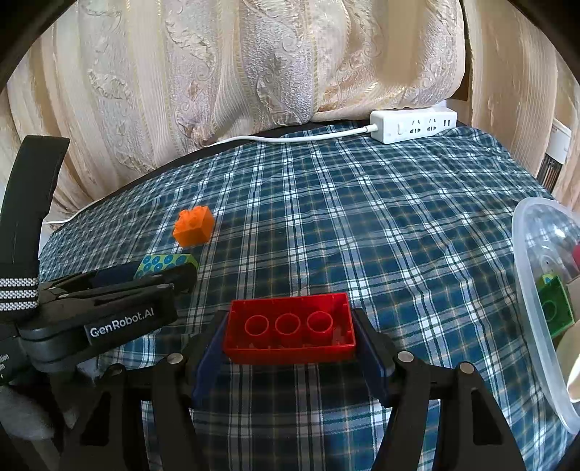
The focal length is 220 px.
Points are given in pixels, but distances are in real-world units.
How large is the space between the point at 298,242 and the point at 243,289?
0.183 feet

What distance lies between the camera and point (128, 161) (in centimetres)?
34.9

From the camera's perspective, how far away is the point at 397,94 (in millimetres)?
220

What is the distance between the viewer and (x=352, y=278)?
5.62 inches

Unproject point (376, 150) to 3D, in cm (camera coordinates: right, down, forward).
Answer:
(11.0, -13.5, 25.3)

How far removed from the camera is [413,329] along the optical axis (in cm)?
11.1

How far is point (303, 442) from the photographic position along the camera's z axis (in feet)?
0.276

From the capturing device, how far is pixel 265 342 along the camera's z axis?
0.098m

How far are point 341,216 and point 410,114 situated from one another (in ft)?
0.710

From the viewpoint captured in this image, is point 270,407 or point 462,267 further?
point 462,267

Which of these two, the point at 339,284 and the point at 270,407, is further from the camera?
the point at 339,284

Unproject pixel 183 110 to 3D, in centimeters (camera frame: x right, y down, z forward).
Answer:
(-18.4, -24.7, 29.1)

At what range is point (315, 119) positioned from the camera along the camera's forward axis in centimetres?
31.4

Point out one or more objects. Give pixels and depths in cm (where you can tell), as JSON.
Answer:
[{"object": "orange brick", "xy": [194, 226], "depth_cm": 18.4}, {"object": "white power strip", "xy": [413, 125], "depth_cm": 25.1}, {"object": "green brick", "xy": [165, 262], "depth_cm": 16.6}, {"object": "red brick", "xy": [290, 332], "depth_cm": 10.4}, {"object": "clear plastic bin", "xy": [532, 291]}]

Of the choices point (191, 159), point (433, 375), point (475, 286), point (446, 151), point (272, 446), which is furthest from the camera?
point (191, 159)

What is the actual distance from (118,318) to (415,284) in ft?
0.542

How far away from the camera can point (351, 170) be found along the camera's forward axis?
22.8 cm

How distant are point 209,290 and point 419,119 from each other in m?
0.350
